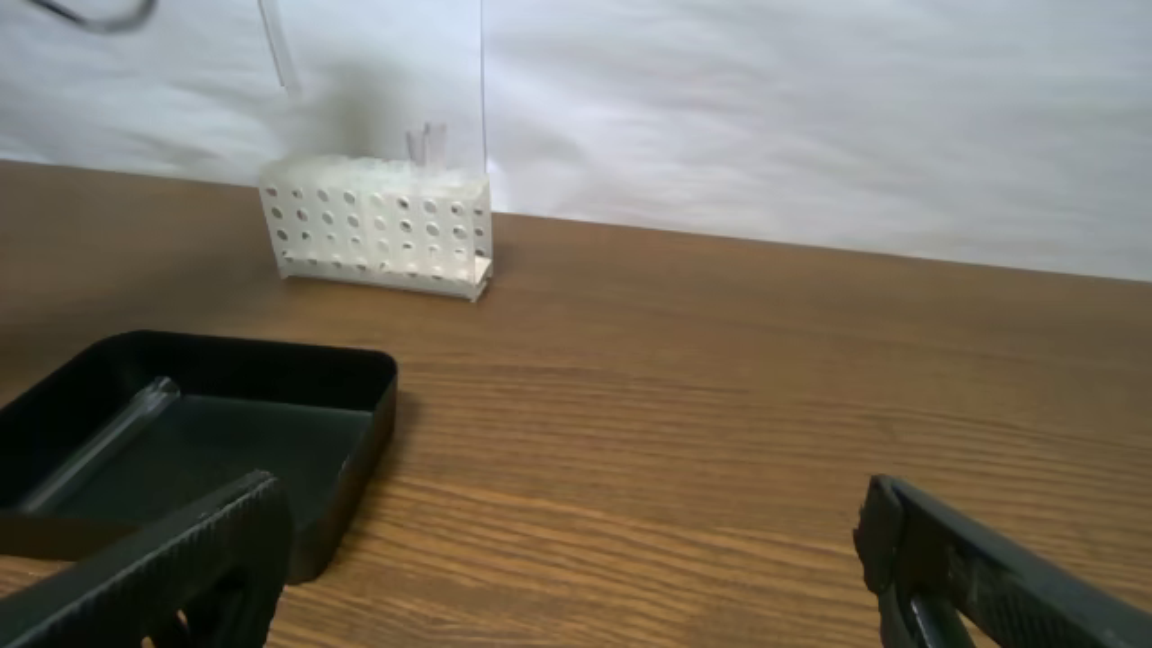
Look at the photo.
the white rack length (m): 0.19
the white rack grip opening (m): 0.10
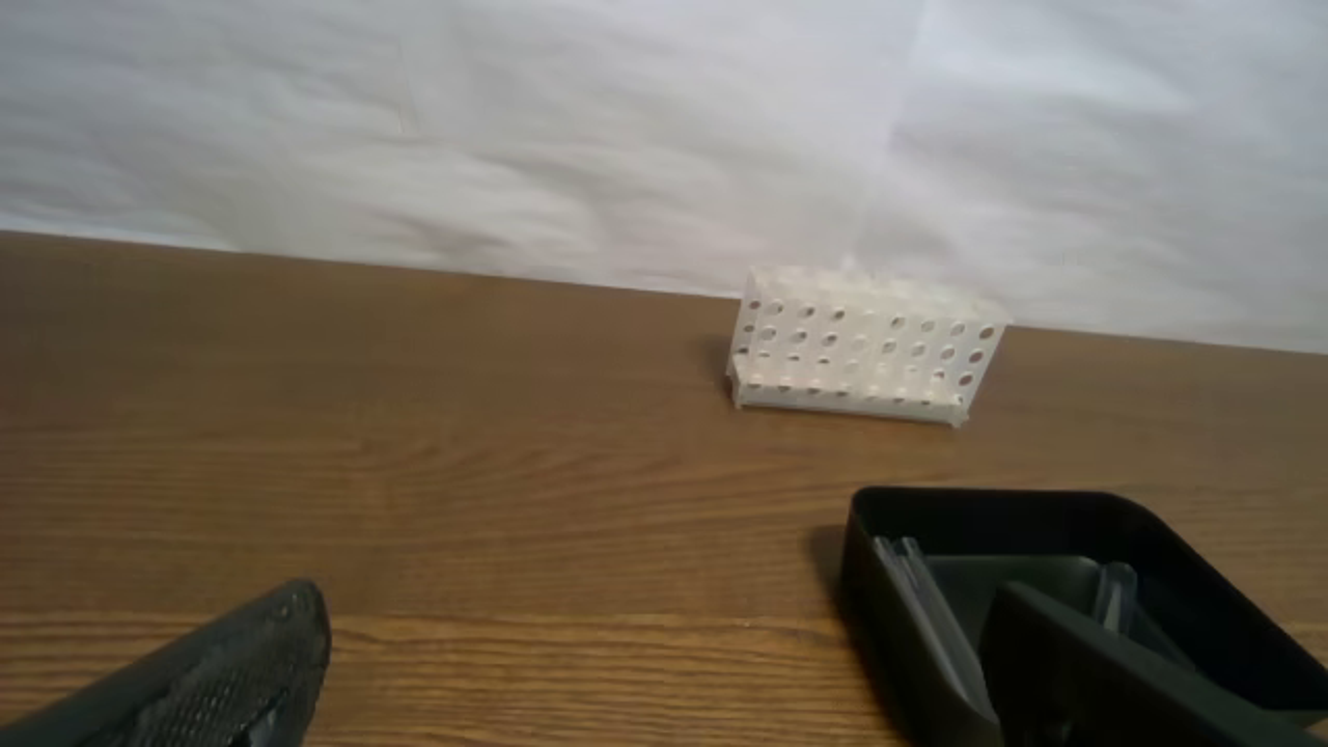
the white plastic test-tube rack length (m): 0.19
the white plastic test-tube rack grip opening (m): 0.10
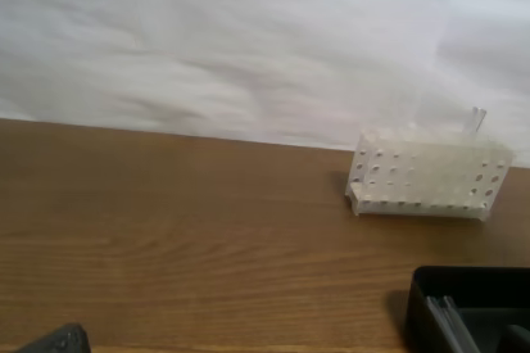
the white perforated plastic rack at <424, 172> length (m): 0.19
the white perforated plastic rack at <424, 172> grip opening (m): 0.10
